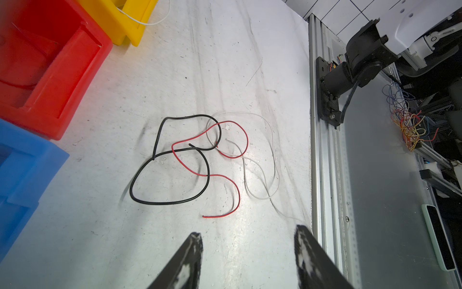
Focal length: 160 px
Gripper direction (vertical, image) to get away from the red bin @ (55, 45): down.
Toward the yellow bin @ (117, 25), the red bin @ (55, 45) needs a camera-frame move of 3 inches right, 1 inch up and 0 inches back.
